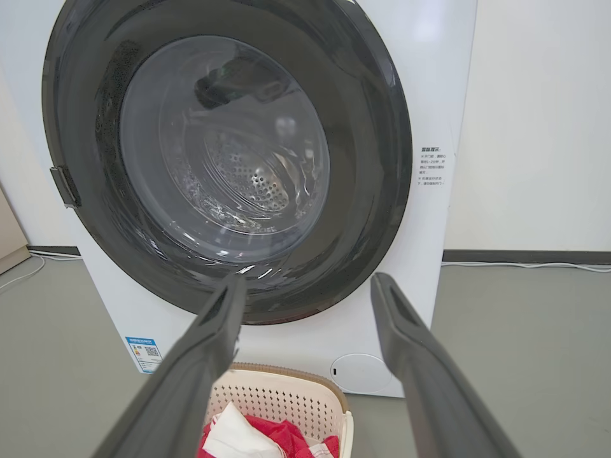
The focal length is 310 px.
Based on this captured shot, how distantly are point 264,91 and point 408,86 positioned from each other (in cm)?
16.8

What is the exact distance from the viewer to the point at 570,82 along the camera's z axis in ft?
1.87

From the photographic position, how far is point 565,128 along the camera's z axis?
61.2cm

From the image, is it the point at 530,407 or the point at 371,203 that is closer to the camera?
the point at 371,203

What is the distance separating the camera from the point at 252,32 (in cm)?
31.1

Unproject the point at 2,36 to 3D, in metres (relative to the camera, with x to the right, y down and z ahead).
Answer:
(-0.381, -0.242, 0.361)

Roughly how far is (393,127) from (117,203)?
40.1cm

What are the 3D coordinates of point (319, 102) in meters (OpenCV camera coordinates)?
(0.015, -0.135, 0.330)

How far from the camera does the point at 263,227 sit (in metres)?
0.47

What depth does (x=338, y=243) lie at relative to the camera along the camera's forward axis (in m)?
0.39

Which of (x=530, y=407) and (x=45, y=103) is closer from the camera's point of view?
(x=45, y=103)

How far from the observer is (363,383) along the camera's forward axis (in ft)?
1.83

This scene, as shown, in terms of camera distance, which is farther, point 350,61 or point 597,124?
point 597,124

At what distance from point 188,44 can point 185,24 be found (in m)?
0.02

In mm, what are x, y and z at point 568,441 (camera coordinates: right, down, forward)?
(430, 349, 486)

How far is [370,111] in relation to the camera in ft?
1.05

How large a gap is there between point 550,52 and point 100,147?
0.77 meters

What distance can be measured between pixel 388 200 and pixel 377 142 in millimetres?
67

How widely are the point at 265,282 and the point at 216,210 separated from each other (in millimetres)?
142

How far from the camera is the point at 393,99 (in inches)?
12.39

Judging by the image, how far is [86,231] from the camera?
495 millimetres
